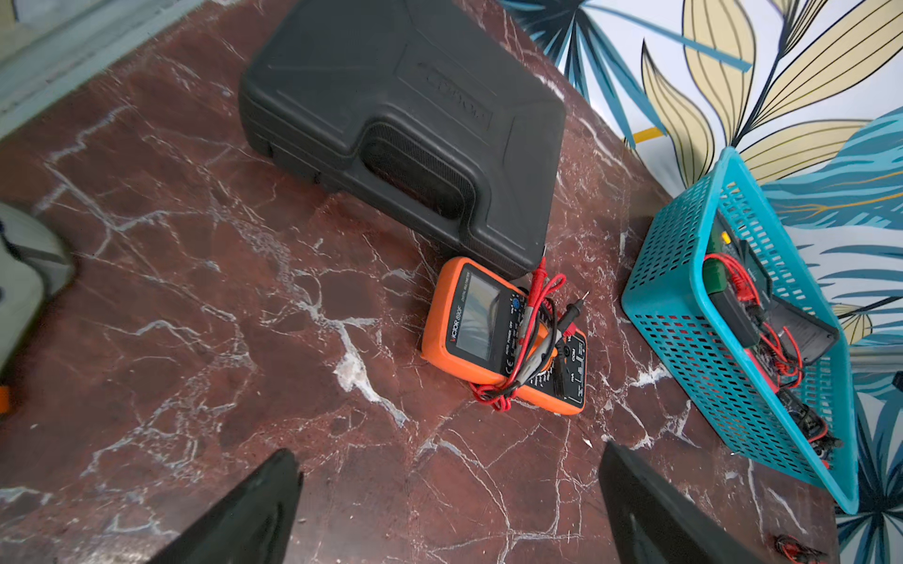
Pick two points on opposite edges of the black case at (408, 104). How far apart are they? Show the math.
True size: about 22.7 cm
Edge pixels: (272, 37), (555, 176)
Apparent size = sqrt((555 - 272)^2 + (176 - 37)^2) = 315 px
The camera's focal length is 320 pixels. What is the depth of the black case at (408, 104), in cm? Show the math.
Distance from the camera = focal length * true size / apparent size = 320 * 22.7 / 315 = 23.1 cm
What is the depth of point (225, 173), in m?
0.216
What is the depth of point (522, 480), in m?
0.276
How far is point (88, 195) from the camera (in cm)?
18.0
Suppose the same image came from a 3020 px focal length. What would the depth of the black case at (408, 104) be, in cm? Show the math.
Distance from the camera = focal length * true size / apparent size = 3020 * 22.7 / 315 = 217.6 cm
